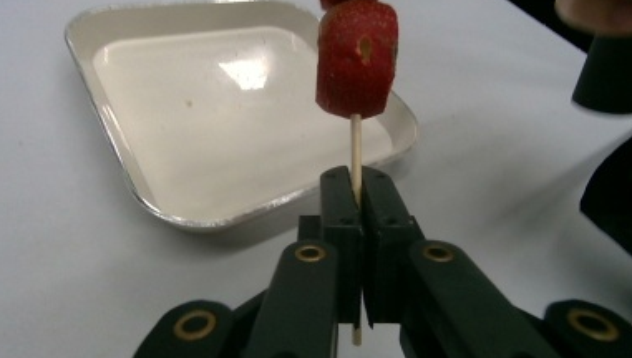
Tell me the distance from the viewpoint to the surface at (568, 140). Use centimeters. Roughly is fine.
27 cm.
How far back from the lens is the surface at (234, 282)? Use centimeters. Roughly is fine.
14 cm.
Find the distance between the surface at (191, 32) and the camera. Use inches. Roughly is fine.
9 in.
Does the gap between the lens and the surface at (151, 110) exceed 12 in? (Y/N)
N.
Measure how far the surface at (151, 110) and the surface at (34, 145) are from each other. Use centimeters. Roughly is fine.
5 cm.
